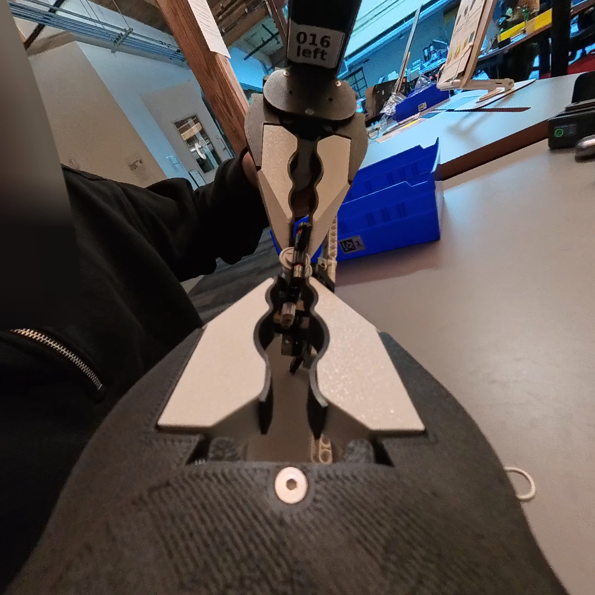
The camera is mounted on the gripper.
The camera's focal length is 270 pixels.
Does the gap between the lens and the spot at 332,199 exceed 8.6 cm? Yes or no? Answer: yes
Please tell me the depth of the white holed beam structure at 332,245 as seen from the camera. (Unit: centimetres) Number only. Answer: 18.3
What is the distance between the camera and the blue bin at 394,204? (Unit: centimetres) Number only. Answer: 39.0
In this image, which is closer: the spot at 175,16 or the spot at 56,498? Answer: spot at 56,498
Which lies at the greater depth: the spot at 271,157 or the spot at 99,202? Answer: spot at 99,202
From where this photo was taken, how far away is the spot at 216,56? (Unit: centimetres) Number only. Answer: 147.1
